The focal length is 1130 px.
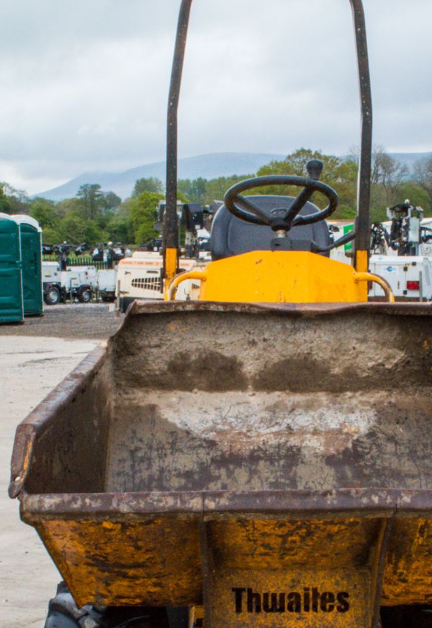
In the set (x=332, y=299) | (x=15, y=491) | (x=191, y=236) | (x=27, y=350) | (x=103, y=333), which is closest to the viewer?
(x=15, y=491)

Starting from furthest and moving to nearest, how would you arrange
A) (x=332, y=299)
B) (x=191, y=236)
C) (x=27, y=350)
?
(x=27, y=350) → (x=191, y=236) → (x=332, y=299)

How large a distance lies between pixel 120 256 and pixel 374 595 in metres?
32.1

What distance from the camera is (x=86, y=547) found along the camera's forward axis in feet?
7.12

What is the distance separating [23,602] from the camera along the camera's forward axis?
4907 mm

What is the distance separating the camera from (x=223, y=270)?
4.40 metres

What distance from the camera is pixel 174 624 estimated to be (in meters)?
3.21

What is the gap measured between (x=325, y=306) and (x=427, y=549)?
1243mm

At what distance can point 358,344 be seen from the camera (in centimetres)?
341

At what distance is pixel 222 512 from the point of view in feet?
6.77

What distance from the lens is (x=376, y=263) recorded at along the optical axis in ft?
81.6

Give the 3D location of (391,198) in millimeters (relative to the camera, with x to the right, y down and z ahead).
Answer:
(11488, -7539, 74048)

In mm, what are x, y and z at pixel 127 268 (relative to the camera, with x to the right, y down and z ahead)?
(-1426, -735, 18459)

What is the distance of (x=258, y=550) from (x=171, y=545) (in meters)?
0.17

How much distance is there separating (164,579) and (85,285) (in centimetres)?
3701

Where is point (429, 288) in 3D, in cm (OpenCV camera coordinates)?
(515, -62, 2713)

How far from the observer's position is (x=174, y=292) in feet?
14.4

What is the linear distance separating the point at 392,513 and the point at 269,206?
370 cm

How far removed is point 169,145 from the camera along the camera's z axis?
4437 mm

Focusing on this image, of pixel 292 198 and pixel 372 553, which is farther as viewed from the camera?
pixel 292 198

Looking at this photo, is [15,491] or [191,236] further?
[191,236]

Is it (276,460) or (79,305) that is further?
(79,305)

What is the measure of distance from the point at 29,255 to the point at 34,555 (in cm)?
2119
